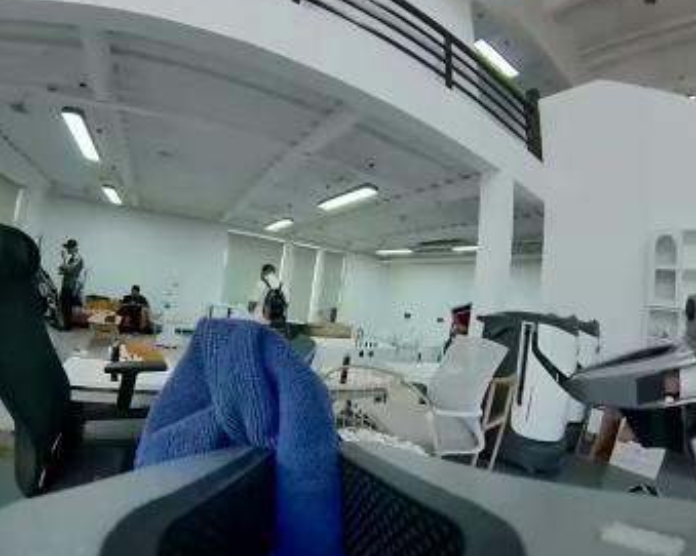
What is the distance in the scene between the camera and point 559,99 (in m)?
3.16

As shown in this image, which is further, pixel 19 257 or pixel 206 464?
pixel 19 257

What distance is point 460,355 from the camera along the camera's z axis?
1714 millimetres

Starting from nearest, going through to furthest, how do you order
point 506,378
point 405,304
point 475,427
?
1. point 475,427
2. point 506,378
3. point 405,304

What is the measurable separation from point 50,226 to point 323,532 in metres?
6.20

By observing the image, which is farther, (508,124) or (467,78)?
(508,124)

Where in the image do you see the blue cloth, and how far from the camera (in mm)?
(265, 431), 81 mm

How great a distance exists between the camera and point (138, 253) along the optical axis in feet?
15.02

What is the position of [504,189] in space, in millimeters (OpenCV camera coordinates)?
(1478, -832, 2819)

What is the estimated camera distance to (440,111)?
7.432 feet

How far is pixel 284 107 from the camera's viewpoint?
97.31 inches

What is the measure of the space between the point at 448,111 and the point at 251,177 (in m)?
2.86

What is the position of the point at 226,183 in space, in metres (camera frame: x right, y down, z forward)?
(-1.823, -1.483, 4.453)

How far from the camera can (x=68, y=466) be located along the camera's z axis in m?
0.55

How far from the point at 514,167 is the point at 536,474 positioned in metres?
2.66

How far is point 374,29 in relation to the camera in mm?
2130

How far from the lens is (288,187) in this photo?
14.855 ft

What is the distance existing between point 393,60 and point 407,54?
52.4 cm
